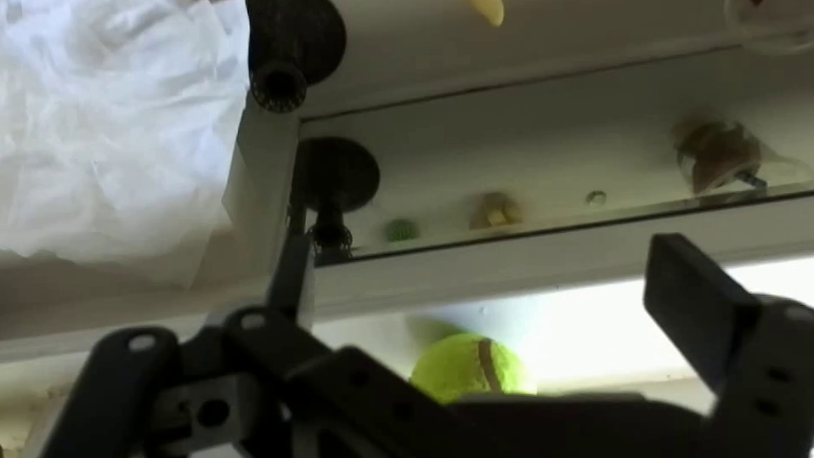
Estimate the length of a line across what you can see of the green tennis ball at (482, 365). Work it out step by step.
True size ≈ 5.6 cm
Opposite edges: (411, 373), (521, 361)
Size in the image = √((521 - 411)² + (373 - 361)²) = 111 px
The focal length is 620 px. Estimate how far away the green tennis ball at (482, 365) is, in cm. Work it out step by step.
Depth = focal length · true size / size in the image = 620 · 5.6 / 111 = 31.3 cm
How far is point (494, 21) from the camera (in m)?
0.373
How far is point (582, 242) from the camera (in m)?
0.364
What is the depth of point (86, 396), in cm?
9.5
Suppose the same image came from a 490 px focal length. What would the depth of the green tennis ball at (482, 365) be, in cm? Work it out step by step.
Depth = focal length · true size / size in the image = 490 · 5.6 / 111 = 24.7 cm
